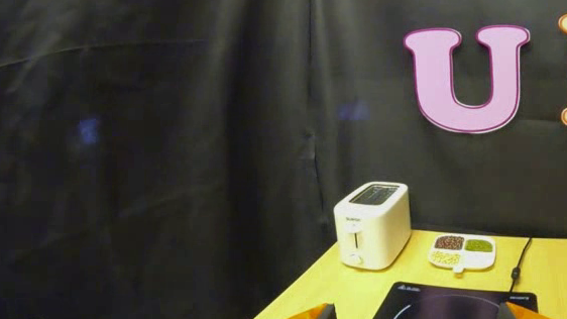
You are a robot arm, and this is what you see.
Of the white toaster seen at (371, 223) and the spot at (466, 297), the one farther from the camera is the white toaster seen at (371, 223).
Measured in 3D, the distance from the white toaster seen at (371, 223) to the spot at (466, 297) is 26.6 cm.
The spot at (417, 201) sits 81.6 cm from the camera.
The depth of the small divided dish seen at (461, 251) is 62.8 cm.
